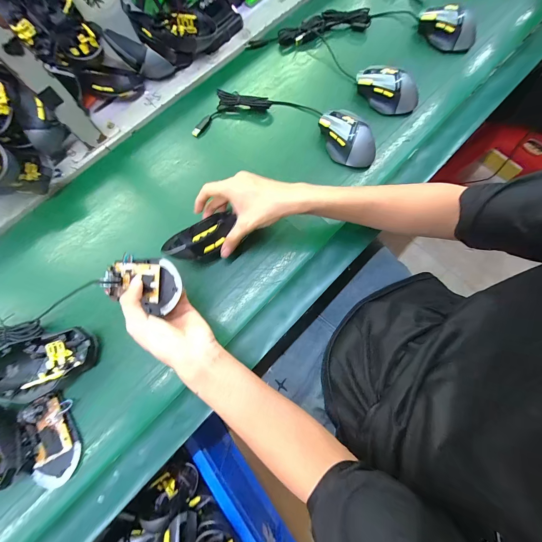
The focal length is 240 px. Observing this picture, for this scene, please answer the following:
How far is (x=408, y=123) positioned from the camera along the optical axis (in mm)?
450

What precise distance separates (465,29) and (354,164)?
1.233 ft

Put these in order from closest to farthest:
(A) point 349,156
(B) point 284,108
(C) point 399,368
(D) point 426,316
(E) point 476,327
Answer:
(E) point 476,327 < (C) point 399,368 < (D) point 426,316 < (A) point 349,156 < (B) point 284,108

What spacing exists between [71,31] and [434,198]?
0.671 m

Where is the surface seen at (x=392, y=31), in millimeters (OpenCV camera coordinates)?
(254, -500, 511)

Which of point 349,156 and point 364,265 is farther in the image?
point 364,265

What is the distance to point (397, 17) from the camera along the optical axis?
1.689 feet

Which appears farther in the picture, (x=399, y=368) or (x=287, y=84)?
(x=287, y=84)

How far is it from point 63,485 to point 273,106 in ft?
2.173

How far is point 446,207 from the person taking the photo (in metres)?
0.314

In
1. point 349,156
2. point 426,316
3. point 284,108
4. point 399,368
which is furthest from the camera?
point 284,108

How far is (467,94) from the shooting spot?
0.468 m

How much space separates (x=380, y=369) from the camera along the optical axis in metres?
0.341

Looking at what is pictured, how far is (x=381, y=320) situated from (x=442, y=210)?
172 mm

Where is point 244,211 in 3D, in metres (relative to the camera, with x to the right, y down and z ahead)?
(-0.035, -0.079, 0.321)

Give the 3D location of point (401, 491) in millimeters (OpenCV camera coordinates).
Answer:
(121, 205, 227)

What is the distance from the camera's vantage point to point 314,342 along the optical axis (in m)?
0.452

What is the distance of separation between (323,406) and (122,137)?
0.573 meters

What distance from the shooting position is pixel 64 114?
368 mm

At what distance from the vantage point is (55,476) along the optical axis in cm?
31.3

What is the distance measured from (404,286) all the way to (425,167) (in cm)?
21.0

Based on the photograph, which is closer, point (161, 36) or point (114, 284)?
point (114, 284)

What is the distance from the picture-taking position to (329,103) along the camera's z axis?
1.508ft
